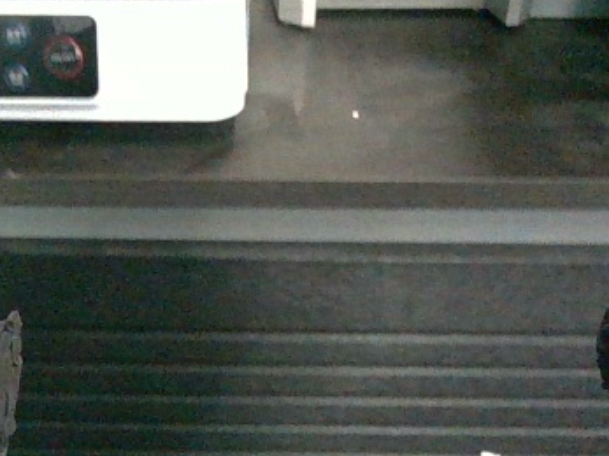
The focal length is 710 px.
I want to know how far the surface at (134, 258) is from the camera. Around 32.6cm.
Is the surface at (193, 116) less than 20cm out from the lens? No.
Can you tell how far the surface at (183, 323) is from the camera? Around 34.8cm.
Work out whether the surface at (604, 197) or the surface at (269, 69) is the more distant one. The surface at (269, 69).
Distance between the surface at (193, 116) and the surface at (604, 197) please Around 18.7cm.
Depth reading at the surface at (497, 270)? Around 34.9cm.
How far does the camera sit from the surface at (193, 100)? Around 30.6cm.
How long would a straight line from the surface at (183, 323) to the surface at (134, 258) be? Around 4.4cm.
